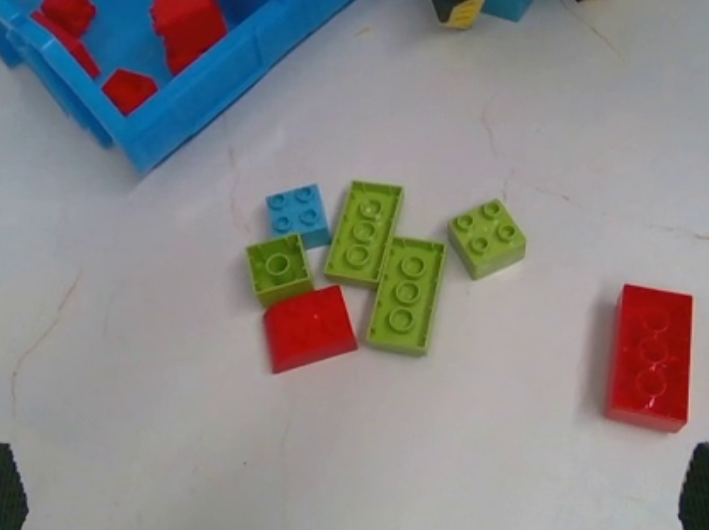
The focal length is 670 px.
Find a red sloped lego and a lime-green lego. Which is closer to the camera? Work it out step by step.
Red sloped lego: at (650, 371), depth ≈ 30.5 cm
Lime-green lego: at (400, 325), depth ≈ 35.1 cm
Compare the depths: 30.5 < 35.1
Closer to the camera: red sloped lego
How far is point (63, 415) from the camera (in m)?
0.364
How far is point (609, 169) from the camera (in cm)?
38.9
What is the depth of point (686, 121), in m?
0.397
